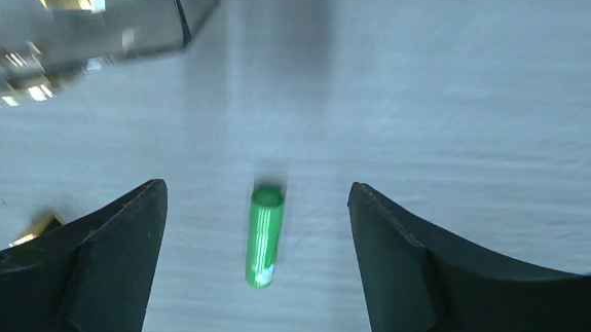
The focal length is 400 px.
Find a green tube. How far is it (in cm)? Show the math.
Pixel: (267, 199)
Endpoints: (249, 235), (278, 238)
Span in the image = √((278 − 249)² + (238 − 235)²) = 29 px
True span ≈ 1.7 cm
Depth = focal length × true span ÷ span in the image = 400 × 1.7 ÷ 29 = 23.4 cm
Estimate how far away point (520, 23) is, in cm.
17.3
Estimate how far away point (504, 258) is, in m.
0.080
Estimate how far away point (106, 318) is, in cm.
9.4
